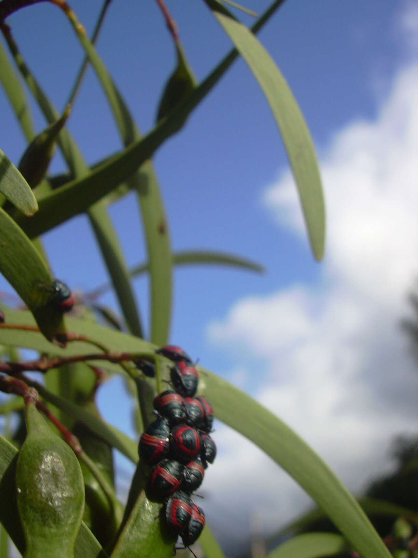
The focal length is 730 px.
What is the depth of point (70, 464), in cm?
8.8
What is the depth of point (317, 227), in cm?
11.0
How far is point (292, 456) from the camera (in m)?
0.118
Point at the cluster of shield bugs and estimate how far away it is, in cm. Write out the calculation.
Pixel: (178, 445)
Endpoints: (176, 346), (184, 545)
Size in pixels = sqrt((184 - 176)**2 + (545 - 346)**2) = 199 px
Real size ~ 2.7 cm
Depth = focal length * real size / size in pixels = 730 * 2.7 / 199 = 9.9 cm
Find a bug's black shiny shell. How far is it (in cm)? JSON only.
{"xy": [155, 441], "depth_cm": 9.6}
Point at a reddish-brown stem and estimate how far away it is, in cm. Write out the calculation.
Pixel: (61, 429)
Endpoints: (37, 401), (81, 452)
Size in pixels = sqrt((81 - 37)**2 + (452 - 401)**2) = 67 px
Real size ~ 1.0 cm
Depth = focal length * real size / size in pixels = 730 * 1.0 / 67 = 10.9 cm
